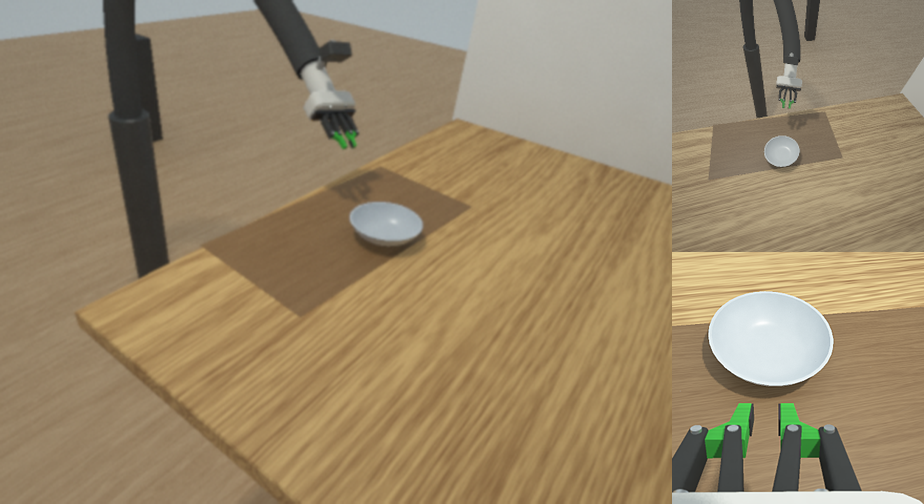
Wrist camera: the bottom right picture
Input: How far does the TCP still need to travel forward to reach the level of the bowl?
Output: 17.8 cm
